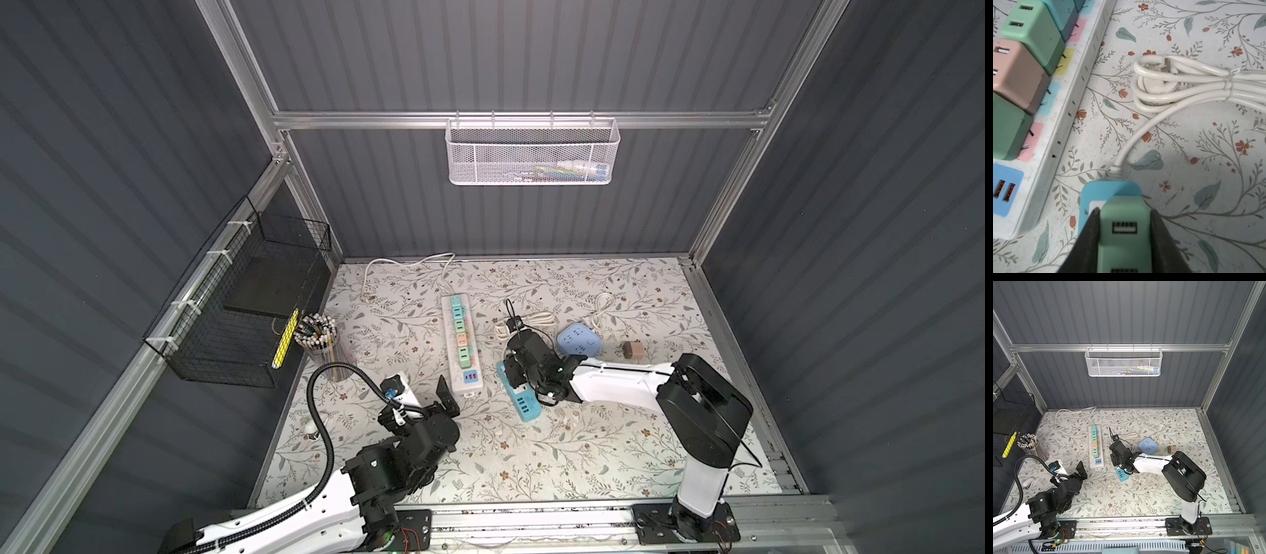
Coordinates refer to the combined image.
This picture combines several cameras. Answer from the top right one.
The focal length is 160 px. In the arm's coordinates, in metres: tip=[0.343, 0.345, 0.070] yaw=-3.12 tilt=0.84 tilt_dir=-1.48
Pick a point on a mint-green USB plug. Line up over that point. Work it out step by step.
Mint-green USB plug: pixel (1124, 232)
Spot straight below the gripper: (1123, 217)
Error right in the image ≈ 0.002 m
Error up in the image ≈ -0.004 m
Image right, in the arm's axes = (cos(yaw), sin(yaw)) = (cos(-3.12), sin(-3.12)) = (-1.000, -0.022)
Image up, in the arm's axes = (-sin(yaw), cos(yaw)) = (0.022, -1.000)
Move = error right × image right + error up × image up = 0.002 × (-1.000, -0.022) + (-0.004) × (0.022, -1.000) = (-0.002, 0.004) m
Target = tip + move = (0.343, 0.345) + (-0.002, 0.004) = (0.341, 0.349) m
Length of the move = √((-0.002)² + 0.004²) = 0.004 m
Already lined up (within 0.02 m)? 0.004 < 0.02, so yes
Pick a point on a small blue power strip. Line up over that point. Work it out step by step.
Small blue power strip: pixel (1103, 189)
Spot straight below the gripper: (1123, 217)
Error right in the image ≈ -0.018 m
Error up in the image ≈ 0.015 m
Image right, in the arm's axes = (cos(yaw), sin(yaw)) = (cos(-3.12), sin(-3.12)) = (-1.000, -0.022)
Image up, in the arm's axes = (-sin(yaw), cos(yaw)) = (0.022, -1.000)
Move = error right × image right + error up × image up = -0.018 × (-1.000, -0.022) + 0.015 × (0.022, -1.000) = (0.018, -0.015) m
Target = tip + move = (0.343, 0.345) + (0.018, -0.015) = (0.361, 0.330) m
Length of the move = √(0.018² + (-0.015)²) = 0.023 m
Already lined up (within 0.02 m)? 0.023 ≥ 0.02, so no
